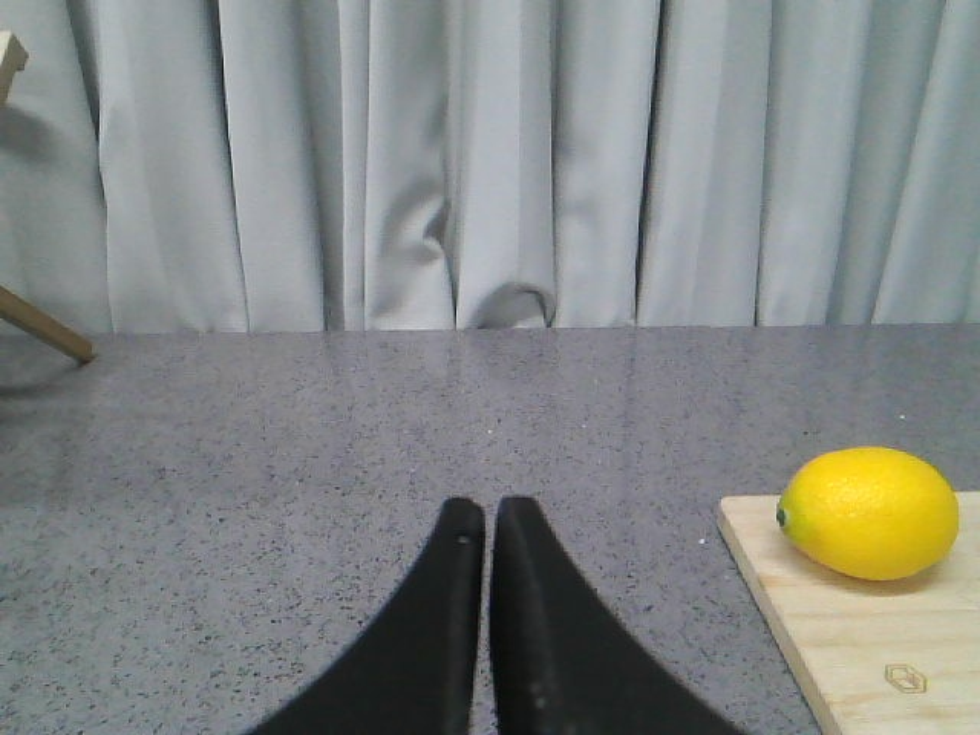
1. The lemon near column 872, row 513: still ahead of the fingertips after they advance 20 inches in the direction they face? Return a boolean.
False
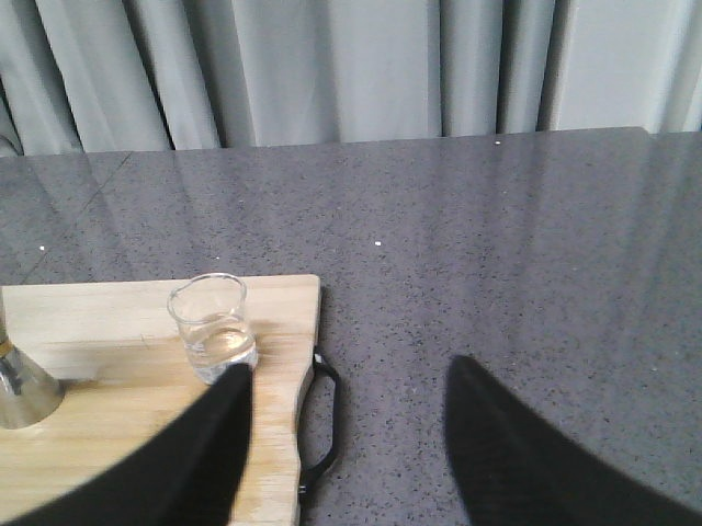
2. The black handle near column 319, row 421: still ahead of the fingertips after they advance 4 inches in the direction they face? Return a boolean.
True
